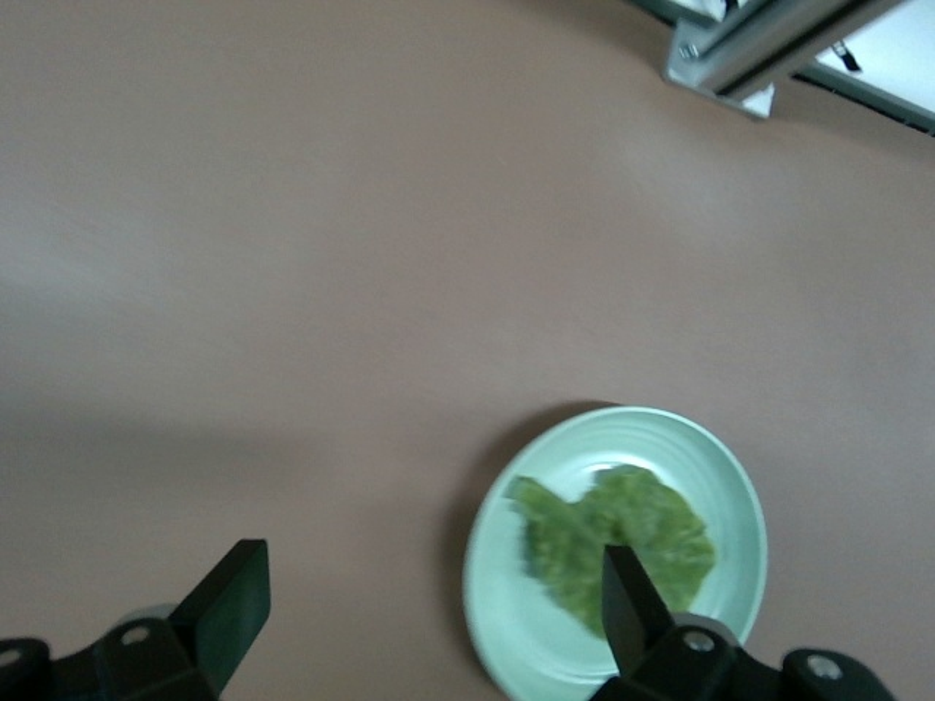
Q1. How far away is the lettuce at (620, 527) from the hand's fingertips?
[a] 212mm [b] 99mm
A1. a

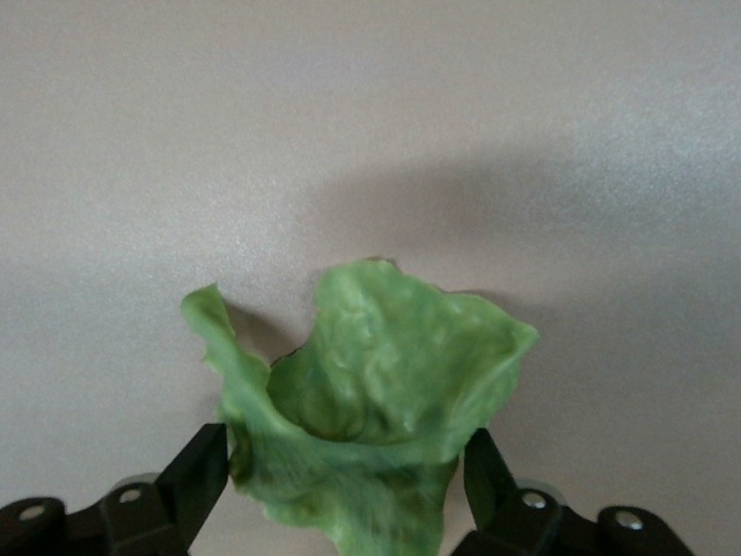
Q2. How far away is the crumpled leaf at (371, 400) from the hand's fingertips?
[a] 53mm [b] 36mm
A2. b

